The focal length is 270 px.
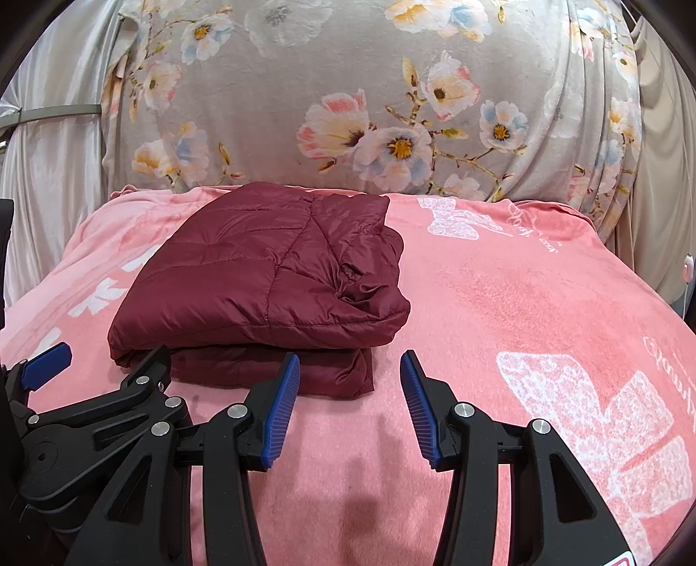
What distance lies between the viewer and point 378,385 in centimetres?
19.2

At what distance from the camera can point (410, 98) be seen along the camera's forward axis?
0.529 m

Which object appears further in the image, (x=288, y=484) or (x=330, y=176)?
(x=330, y=176)

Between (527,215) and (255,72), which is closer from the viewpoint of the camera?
(255,72)

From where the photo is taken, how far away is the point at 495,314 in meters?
0.271

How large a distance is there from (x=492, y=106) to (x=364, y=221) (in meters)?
0.634

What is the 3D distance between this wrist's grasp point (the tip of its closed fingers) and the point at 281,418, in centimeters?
5.2

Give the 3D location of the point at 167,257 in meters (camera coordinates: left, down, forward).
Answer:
(0.165, -0.030, 0.202)

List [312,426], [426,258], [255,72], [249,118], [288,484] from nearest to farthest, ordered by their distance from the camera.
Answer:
[288,484], [312,426], [426,258], [255,72], [249,118]

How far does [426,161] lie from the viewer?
25.92 inches

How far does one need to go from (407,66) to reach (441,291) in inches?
22.33

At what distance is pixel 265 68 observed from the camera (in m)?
0.461

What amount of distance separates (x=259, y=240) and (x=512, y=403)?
0.243 meters

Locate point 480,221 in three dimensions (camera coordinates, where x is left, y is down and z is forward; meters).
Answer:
(-0.333, -0.177, 0.612)

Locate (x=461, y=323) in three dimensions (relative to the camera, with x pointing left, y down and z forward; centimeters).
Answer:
(-11.5, 3.2, 26.0)

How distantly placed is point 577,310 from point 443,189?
54.8 cm

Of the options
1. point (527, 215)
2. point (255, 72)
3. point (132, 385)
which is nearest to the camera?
point (132, 385)

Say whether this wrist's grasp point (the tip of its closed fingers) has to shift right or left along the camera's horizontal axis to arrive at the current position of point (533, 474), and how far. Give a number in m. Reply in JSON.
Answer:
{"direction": "right", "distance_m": 0.047}

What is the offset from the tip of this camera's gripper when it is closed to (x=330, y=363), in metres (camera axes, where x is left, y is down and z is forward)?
(0.014, 0.012, 0.047)

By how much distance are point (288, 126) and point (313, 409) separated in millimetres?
640

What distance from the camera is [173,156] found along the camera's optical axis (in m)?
0.606

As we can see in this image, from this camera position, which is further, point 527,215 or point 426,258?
point 527,215

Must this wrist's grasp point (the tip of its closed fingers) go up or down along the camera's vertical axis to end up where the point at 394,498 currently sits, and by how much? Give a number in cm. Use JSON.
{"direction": "down", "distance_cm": 7.9}

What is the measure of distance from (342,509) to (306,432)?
2.28 inches

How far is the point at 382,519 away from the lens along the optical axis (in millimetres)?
106

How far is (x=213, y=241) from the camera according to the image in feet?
0.769

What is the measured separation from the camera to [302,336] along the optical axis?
6.15 inches
